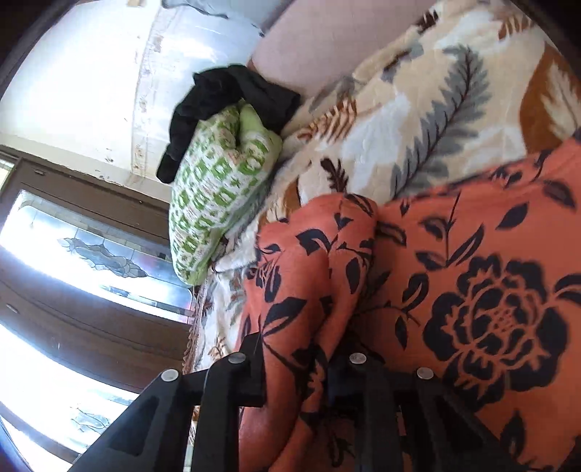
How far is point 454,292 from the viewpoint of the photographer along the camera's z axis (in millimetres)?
94

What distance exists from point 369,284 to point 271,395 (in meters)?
0.099

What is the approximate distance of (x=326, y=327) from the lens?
92mm

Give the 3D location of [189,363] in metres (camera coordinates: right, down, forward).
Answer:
(-0.326, 0.332, 0.573)

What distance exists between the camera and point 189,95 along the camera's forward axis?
0.385 meters

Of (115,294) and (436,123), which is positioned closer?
(436,123)

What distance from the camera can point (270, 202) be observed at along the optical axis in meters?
0.394

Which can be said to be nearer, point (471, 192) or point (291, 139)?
point (471, 192)

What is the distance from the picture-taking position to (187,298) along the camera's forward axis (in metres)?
1.017

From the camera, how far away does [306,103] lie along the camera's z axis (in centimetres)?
32.9

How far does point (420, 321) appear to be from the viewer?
0.342ft

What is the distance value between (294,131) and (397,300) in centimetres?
37.0

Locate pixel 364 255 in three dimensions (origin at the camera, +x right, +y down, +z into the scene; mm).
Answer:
(35, 0, 107)

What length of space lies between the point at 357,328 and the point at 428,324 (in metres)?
0.049

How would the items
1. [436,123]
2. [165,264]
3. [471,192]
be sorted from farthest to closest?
[165,264], [436,123], [471,192]

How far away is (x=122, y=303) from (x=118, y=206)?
0.513m

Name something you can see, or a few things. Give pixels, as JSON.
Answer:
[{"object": "wood-framed window", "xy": [72, 276]}]

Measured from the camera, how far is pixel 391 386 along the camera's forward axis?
6.6 cm
